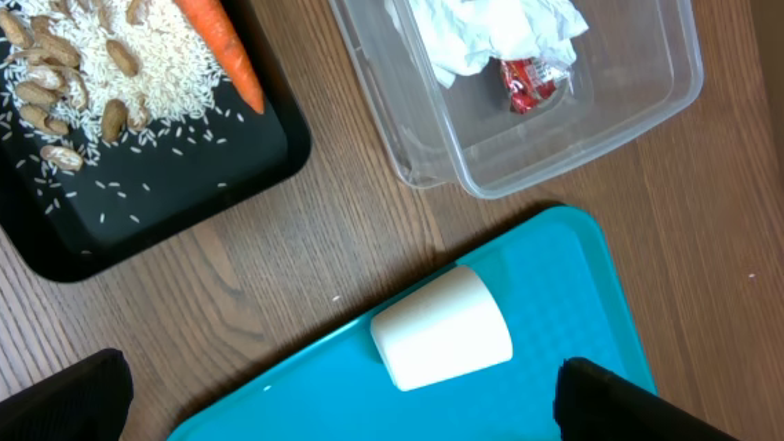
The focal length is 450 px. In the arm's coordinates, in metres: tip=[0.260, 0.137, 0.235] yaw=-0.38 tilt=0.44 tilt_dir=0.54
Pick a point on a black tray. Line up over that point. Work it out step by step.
Black tray: pixel (69, 244)
Spot straight below the gripper: (250, 226)
Gap right in the image ≈ -0.120 m
Gap up in the image ≈ -0.009 m
Image right, in the arm's axes = (cos(yaw), sin(yaw)) = (cos(-0.38), sin(-0.38)) = (0.929, -0.371)
Image up, in the arm's axes = (-sin(yaw), cos(yaw)) = (0.371, 0.929)
Move = gap right × image right + gap up × image up = -0.120 × (0.929, -0.371) + (-0.009) × (0.371, 0.929) = (-0.115, 0.036) m
Target = tip + move = (0.260, 0.137) + (-0.115, 0.036) = (0.145, 0.173) m
Length of the move = √((-0.115)² + 0.036²) = 0.121 m
Lined up before the move (within 0.02 m)? 0.121 ≥ 0.02, so no
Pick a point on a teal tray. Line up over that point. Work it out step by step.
Teal tray: pixel (323, 409)
Spot straight below the gripper: (250, 226)
Gap right in the image ≈ 0.056 m
Gap up in the image ≈ -0.150 m
Image right, in the arm's axes = (cos(yaw), sin(yaw)) = (cos(-0.38), sin(-0.38)) = (0.929, -0.371)
Image up, in the arm's axes = (-sin(yaw), cos(yaw)) = (0.371, 0.929)
Move = gap right × image right + gap up × image up = 0.056 × (0.929, -0.371) + (-0.150) × (0.371, 0.929) = (-0.004, -0.160) m
Target = tip + move = (0.260, 0.137) + (-0.004, -0.160) = (0.256, -0.023) m
Length of the move = √((-0.004)² + (-0.160)²) = 0.160 m
Lined up before the move (within 0.02 m)? 0.160 ≥ 0.02, so no
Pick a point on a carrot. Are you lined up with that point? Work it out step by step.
Carrot: pixel (215, 33)
Spot straight below the gripper: (250, 226)
Gap right in the image ≈ -0.023 m
Gap up in the image ≈ 0.128 m
Image right, in the arm's axes = (cos(yaw), sin(yaw)) = (cos(-0.38), sin(-0.38)) = (0.929, -0.371)
Image up, in the arm's axes = (-sin(yaw), cos(yaw)) = (0.371, 0.929)
Move = gap right × image right + gap up × image up = -0.023 × (0.929, -0.371) + 0.128 × (0.371, 0.929) = (0.026, 0.127) m
Target = tip + move = (0.260, 0.137) + (0.026, 0.127) = (0.286, 0.264) m
Length of the move = √(0.026² + 0.127²) = 0.130 m
Lined up (within 0.02 m)? 0.130 ≥ 0.02, so no
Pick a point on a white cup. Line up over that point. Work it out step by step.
White cup: pixel (440, 332)
Spot straight below the gripper: (250, 226)
Gap right in the image ≈ 0.128 m
Gap up in the image ≈ -0.072 m
Image right, in the arm's axes = (cos(yaw), sin(yaw)) = (cos(-0.38), sin(-0.38)) = (0.929, -0.371)
Image up, in the arm's axes = (-sin(yaw), cos(yaw)) = (0.371, 0.929)
Move = gap right × image right + gap up × image up = 0.128 × (0.929, -0.371) + (-0.072) × (0.371, 0.929) = (0.092, -0.114) m
Target = tip + move = (0.260, 0.137) + (0.092, -0.114) = (0.352, 0.023) m
Length of the move = √(0.092² + (-0.114)²) = 0.146 m
Lined up before the move (within 0.02 m)? 0.146 ≥ 0.02, so no
